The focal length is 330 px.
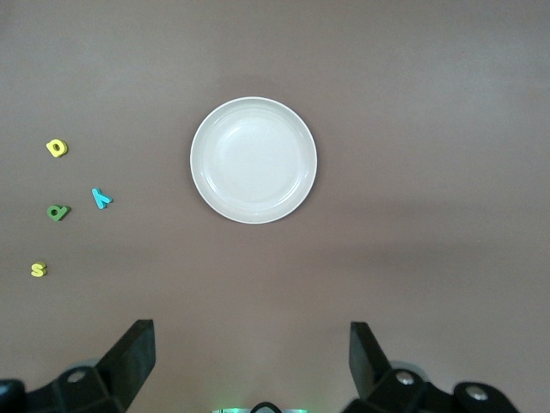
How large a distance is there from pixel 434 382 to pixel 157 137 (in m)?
0.690

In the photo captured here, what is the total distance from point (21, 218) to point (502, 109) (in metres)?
0.818

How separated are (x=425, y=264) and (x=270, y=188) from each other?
31.1 cm

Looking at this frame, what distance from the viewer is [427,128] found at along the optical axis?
537 millimetres

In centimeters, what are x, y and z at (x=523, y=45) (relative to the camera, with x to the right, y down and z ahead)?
(38.0, -25.1, 50.9)

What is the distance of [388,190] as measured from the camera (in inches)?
22.02

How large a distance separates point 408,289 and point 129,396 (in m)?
0.568

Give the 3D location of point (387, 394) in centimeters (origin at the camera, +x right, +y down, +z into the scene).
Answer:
(3.2, 5.5, 9.7)

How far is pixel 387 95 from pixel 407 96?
0.033 meters

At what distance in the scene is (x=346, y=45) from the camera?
1.657ft

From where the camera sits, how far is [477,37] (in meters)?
0.505

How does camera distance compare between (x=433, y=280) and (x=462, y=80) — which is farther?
(x=433, y=280)

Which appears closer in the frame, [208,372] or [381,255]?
[381,255]

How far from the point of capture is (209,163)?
1.762 feet

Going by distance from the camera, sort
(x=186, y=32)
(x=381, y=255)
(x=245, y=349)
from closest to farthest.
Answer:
1. (x=186, y=32)
2. (x=381, y=255)
3. (x=245, y=349)

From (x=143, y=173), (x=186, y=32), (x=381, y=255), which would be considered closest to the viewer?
(x=186, y=32)

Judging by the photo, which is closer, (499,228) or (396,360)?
(499,228)

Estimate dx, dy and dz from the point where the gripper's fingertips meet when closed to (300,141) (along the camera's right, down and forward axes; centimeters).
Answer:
(4.7, -16.4, 36.1)

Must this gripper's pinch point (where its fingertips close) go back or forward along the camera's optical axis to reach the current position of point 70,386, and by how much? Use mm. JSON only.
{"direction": "back", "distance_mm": 64}

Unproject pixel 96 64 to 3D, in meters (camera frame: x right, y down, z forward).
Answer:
(-0.277, -0.220, 0.505)

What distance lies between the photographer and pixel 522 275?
60.0 cm

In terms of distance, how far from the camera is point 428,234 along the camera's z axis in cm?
57.9

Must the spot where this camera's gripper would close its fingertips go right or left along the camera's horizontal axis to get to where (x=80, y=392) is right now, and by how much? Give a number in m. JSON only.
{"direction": "left", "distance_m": 0.048}

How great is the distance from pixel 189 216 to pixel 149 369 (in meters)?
0.436

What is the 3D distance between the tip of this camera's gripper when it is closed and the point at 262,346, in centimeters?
50.5

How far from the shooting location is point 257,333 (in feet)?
2.034

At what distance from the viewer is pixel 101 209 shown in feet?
1.835
